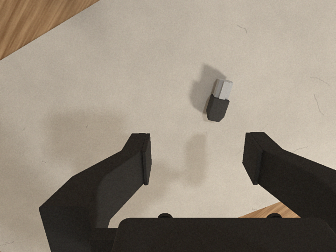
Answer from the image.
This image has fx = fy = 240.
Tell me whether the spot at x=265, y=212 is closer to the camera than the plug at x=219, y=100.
Nope.
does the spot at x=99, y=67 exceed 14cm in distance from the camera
Yep.
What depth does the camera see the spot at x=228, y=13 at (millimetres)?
181mm.
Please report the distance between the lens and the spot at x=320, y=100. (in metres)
0.210m.
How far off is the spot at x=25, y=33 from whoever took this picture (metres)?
0.185m.
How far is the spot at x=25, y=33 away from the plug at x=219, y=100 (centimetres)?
16.3cm.
